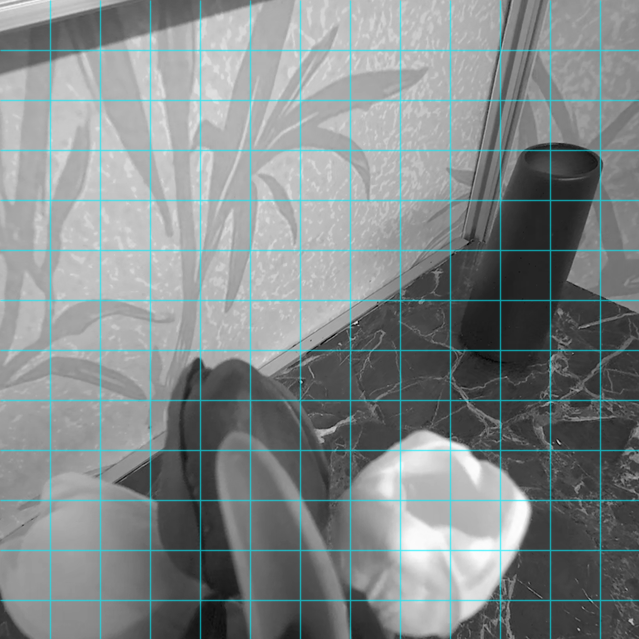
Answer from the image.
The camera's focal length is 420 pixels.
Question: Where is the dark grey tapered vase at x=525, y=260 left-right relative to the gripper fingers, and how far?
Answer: About 25.1 centimeters right.

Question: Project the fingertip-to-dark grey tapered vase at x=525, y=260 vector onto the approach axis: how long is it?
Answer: Approximately 37.0 centimeters.

